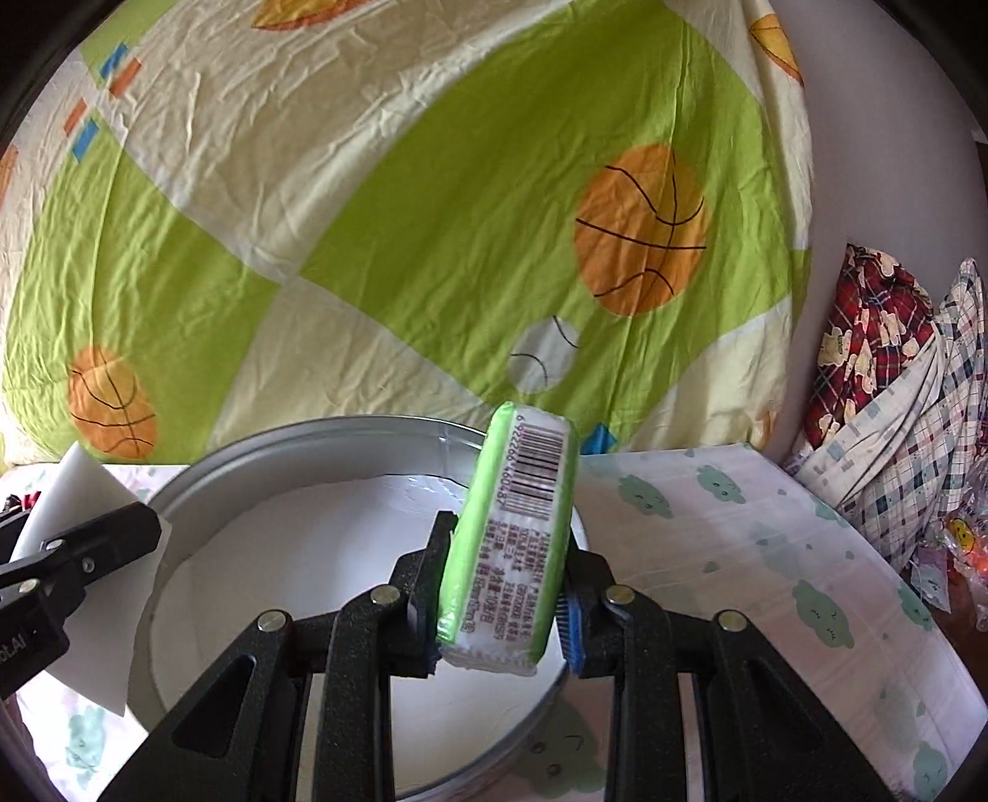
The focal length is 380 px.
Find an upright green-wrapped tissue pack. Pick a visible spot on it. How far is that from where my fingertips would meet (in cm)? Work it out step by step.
Where the fingertips would meet: pixel (501, 529), depth ≈ 12.9 cm
Upright green-wrapped tissue pack: pixel (513, 543), depth ≈ 8.4 cm
Ahead = object depth - fingertip depth = 8.4 - 12.9 = -4.5 cm
Right of the fingertips ≈ 0.2 cm
Down from the fingertips ≈ -0.9 cm
Total distance = √(ahead² + right² + down²) = √((-4.5)² + 0.2² + (-0.9)²) = 4.6 cm
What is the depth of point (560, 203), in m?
0.271
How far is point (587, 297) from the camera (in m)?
0.306
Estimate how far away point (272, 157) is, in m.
0.192
